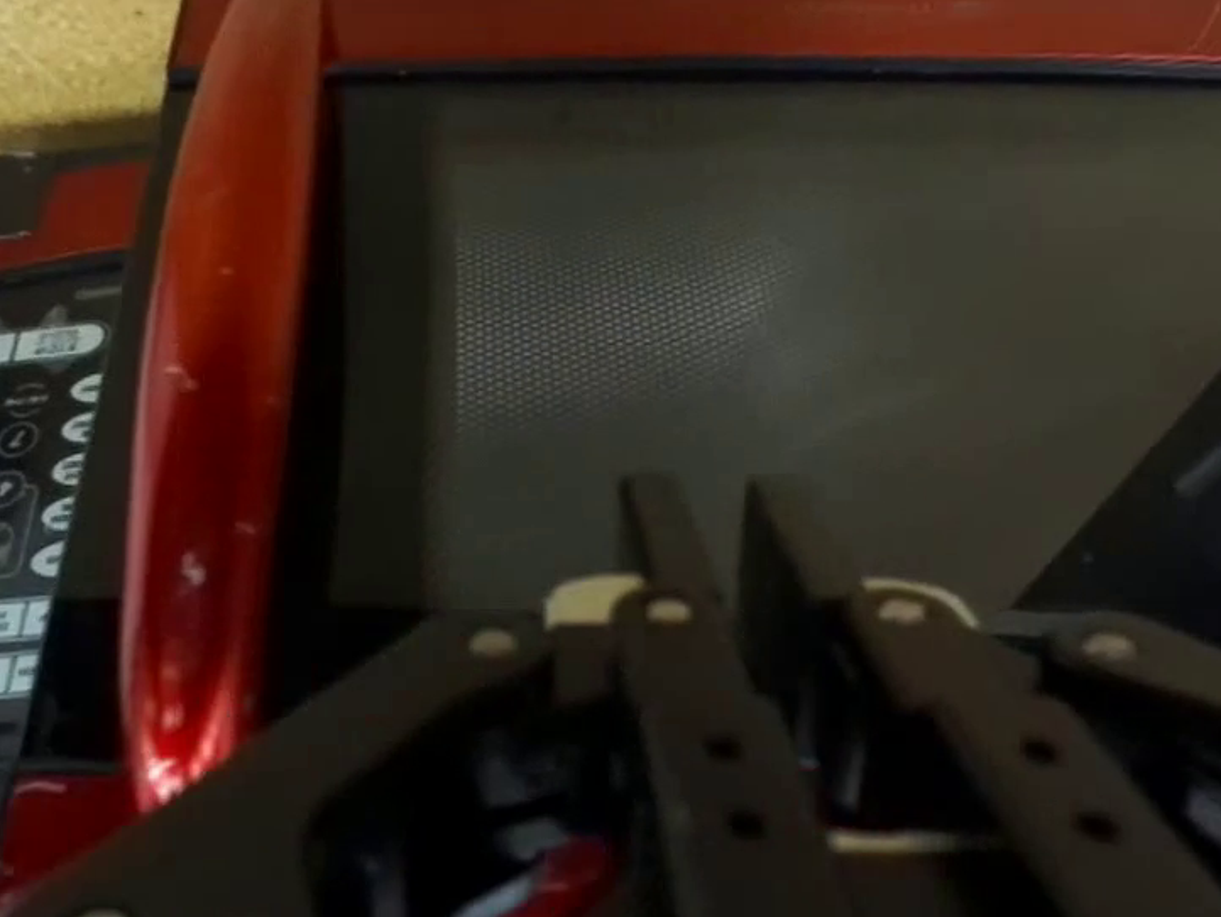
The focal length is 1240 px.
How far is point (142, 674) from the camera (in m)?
0.19
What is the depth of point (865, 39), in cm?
31.0
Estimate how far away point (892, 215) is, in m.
0.29
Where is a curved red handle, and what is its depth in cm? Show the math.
Pixel: (219, 357)
Edge pixels: (139, 375), (290, 392)
Size in pixels = √((290 − 139)² + (392 − 375)²) = 152 px
Real size ≈ 2.6 cm
Distance = focal length × real size / size in pixels = 1240 × 2.6 / 152 = 21.2 cm
